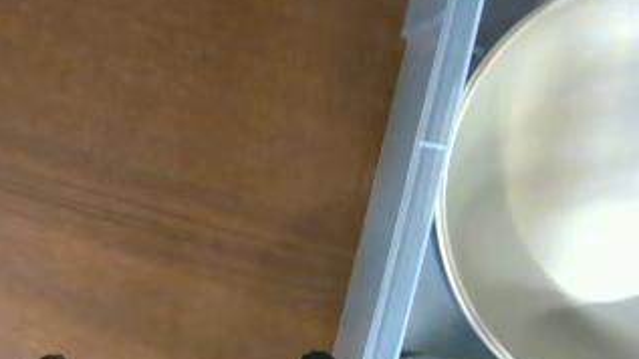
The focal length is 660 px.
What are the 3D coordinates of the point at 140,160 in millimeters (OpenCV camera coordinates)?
(-98, -10, 347)

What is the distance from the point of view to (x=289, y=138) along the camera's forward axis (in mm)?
360

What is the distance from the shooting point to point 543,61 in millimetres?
336

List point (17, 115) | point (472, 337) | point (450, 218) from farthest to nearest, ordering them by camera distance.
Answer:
1. point (472, 337)
2. point (17, 115)
3. point (450, 218)

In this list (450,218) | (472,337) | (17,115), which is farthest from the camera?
(472,337)

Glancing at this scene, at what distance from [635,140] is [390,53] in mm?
128

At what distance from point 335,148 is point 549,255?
120mm

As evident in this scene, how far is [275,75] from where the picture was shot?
1.171ft

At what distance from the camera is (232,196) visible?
1.169 feet

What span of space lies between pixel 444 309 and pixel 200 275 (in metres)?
0.13

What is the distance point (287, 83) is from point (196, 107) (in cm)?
5.1

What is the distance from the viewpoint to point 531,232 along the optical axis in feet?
1.18

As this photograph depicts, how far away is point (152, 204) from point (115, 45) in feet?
0.29

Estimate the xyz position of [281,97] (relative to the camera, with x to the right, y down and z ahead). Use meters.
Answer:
(-0.022, -0.044, 0.358)

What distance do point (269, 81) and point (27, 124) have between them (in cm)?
13.5

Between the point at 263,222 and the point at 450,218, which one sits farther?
the point at 263,222

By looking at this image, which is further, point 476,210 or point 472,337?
point 472,337

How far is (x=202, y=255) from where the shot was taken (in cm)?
35.5

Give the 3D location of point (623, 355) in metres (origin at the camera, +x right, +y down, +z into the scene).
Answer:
(0.141, 0.083, 0.345)

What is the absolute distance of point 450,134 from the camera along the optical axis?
0.23m

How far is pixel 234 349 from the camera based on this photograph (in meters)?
0.36

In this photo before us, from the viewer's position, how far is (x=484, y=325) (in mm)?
303
